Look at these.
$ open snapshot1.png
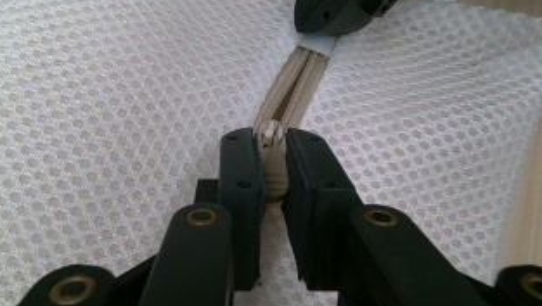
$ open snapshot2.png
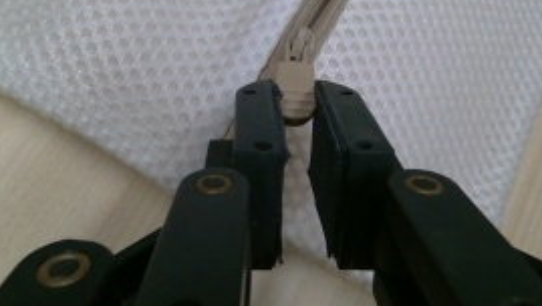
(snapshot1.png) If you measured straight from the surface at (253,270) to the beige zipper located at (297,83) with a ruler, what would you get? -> 69 mm
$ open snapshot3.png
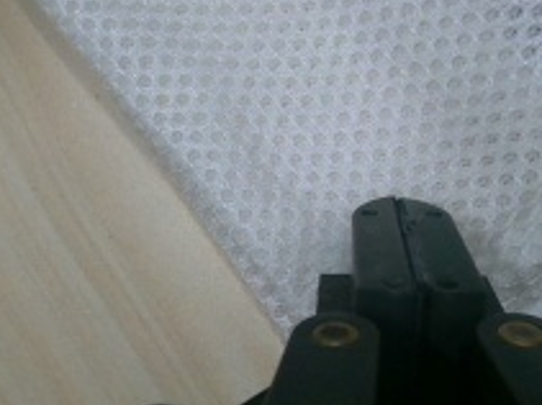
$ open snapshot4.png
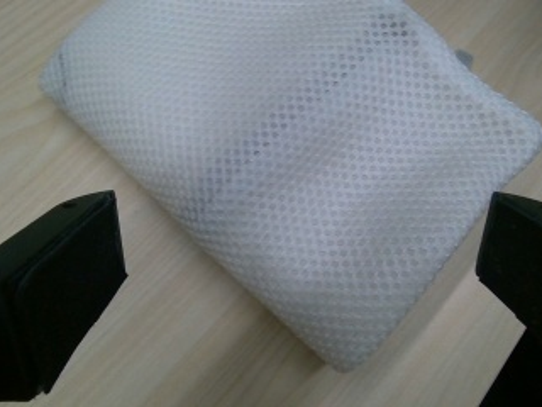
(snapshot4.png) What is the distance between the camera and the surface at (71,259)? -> 72 mm
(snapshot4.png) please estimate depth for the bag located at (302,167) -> 148 mm
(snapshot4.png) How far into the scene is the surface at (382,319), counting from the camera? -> 131 mm
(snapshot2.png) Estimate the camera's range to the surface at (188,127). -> 115 mm
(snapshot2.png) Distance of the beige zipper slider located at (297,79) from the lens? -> 110 mm
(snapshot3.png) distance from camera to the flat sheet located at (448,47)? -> 109 mm
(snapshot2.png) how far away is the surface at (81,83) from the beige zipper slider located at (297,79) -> 61 mm
